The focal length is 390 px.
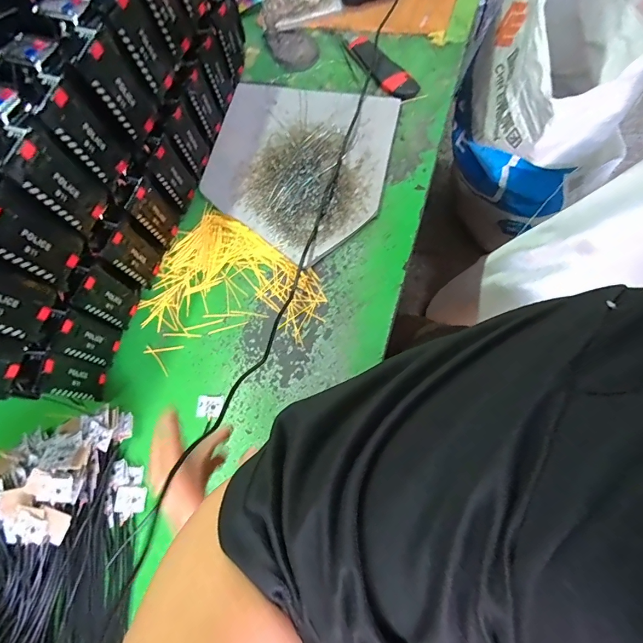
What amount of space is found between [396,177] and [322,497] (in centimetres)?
49.5

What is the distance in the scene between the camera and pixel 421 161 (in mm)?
549

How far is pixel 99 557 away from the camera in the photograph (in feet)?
1.421

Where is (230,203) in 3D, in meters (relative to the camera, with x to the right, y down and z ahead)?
(-0.130, -0.169, 0.555)

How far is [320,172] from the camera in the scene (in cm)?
54.8

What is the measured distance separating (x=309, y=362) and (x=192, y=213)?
0.283m

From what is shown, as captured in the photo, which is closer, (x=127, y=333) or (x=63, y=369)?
(x=63, y=369)

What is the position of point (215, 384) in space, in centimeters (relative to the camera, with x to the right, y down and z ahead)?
(-13.2, 7.9, 48.4)

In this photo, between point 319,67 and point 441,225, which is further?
point 441,225

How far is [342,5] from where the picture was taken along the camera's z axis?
64.6cm

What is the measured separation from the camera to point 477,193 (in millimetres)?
973

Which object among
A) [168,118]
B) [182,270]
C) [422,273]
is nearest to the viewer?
[168,118]

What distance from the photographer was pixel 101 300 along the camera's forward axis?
17.61 inches

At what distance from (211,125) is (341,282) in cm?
30.3

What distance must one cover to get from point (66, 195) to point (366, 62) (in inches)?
19.03

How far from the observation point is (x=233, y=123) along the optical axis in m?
0.593

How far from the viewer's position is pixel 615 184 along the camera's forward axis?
58.0 centimetres

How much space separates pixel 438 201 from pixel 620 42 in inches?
24.80

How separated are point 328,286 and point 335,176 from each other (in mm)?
163

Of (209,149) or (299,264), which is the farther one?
(209,149)

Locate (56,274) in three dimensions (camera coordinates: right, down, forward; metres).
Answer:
(-0.252, -0.045, 0.368)

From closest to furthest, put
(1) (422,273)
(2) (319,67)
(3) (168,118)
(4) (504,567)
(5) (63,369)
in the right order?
(4) (504,567) < (5) (63,369) < (3) (168,118) < (2) (319,67) < (1) (422,273)

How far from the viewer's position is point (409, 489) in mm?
133
